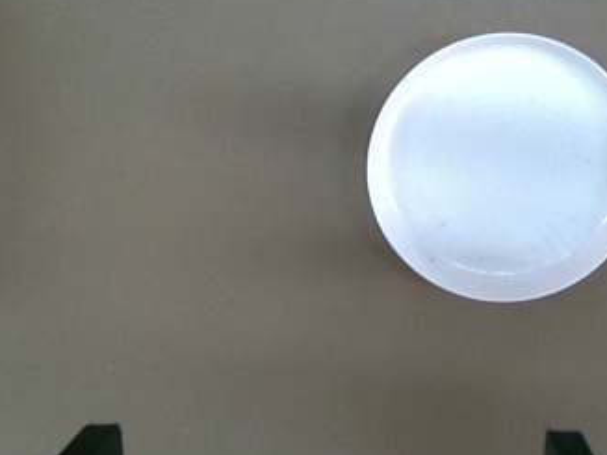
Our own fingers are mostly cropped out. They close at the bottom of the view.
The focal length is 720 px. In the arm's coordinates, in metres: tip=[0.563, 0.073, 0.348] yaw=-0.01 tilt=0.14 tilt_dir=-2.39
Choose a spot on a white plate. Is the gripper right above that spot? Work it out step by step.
White plate: pixel (507, 155)
Where the gripper would land: (417, 165)
Offset right in the picture ≈ 0.062 m
Offset up in the picture ≈ 0.008 m
Picture right, in the arm's axes = (cos(yaw), sin(yaw)) = (cos(-0.01), sin(-0.01)) = (1.000, -0.010)
Picture up, in the arm's axes = (-sin(yaw), cos(yaw)) = (0.010, 1.000)
Move = offset right × picture right + offset up × picture up = 0.062 × (1.000, -0.010) + 0.008 × (0.010, 1.000) = (0.062, 0.007) m
Target = tip + move = (0.563, 0.073) + (0.062, 0.007) = (0.625, 0.080) m
Distance to move = √(0.062² + 0.007²) = 0.062 m
Lined up (within 0.02 m)? 0.062 ≥ 0.02, so no
